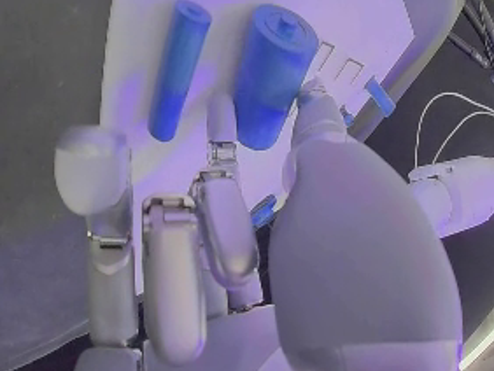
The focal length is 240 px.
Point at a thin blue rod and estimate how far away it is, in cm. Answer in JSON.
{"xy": [179, 67], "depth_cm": 8.1}
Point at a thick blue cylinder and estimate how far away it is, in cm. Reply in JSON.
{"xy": [274, 70], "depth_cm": 10.1}
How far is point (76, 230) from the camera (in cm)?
12.6
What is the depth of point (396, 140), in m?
0.727
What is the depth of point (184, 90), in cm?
8.9
